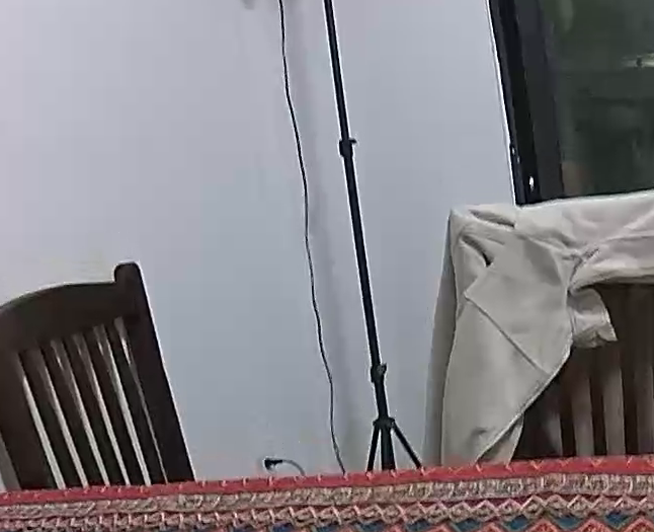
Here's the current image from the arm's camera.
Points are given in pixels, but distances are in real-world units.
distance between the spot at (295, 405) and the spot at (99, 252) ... 0.7 m.
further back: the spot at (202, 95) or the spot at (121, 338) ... The spot at (202, 95).
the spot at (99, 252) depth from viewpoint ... 1.2 m.
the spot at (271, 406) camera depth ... 1.7 m.
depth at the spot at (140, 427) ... 1.2 m.
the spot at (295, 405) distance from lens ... 1.8 m.
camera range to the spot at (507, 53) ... 1.9 m.
